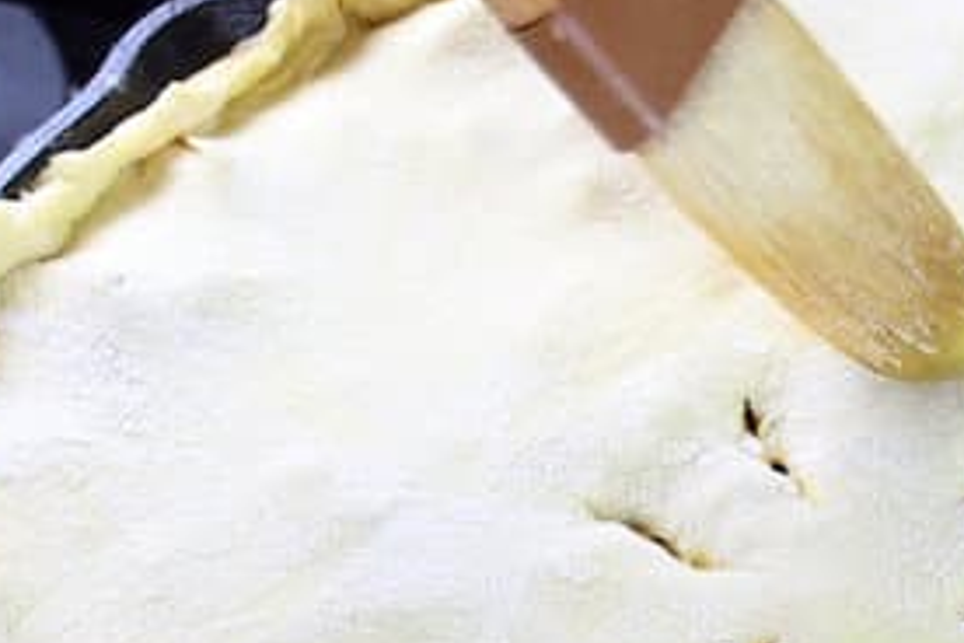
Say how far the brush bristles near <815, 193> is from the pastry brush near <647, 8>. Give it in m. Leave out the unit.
0.036
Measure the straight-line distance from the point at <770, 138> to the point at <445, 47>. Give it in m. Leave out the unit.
0.094
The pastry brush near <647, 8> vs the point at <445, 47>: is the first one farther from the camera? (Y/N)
N
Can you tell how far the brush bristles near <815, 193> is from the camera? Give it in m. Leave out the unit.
0.597
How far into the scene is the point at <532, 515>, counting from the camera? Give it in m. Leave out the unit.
0.594
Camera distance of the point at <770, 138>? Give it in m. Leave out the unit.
0.593
